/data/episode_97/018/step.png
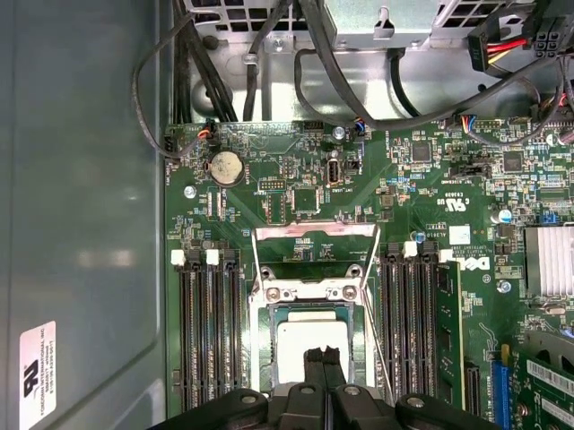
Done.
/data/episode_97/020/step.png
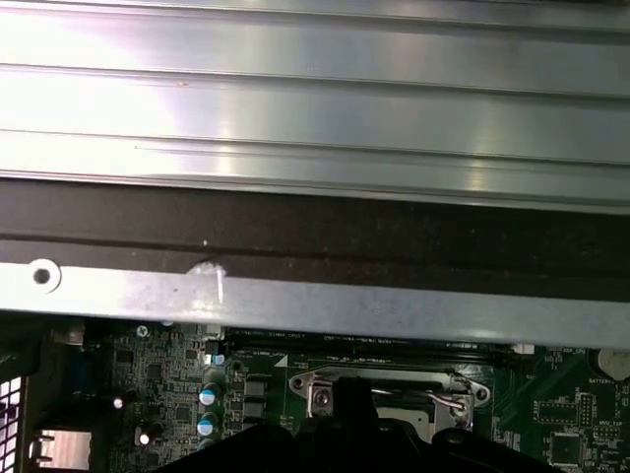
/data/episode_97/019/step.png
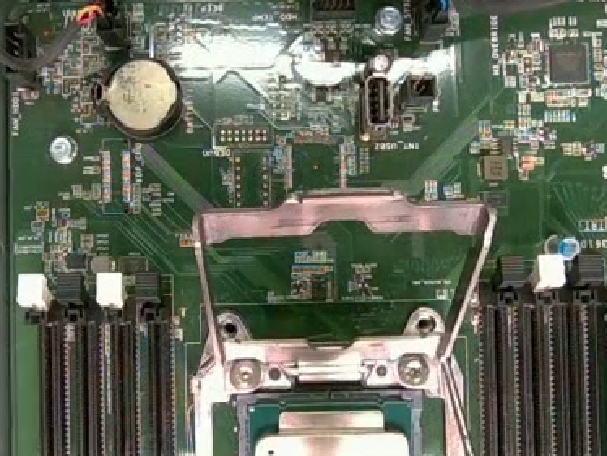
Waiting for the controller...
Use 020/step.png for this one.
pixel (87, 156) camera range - 23 centimetres
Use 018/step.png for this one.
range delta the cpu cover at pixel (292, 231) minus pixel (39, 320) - 11 centimetres
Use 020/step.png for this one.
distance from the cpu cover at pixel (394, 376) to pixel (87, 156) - 21 centimetres
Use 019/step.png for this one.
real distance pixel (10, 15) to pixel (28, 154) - 4 centimetres
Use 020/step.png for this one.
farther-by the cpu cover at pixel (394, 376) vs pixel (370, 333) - 15 centimetres
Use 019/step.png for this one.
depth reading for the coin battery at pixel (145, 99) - 18 centimetres
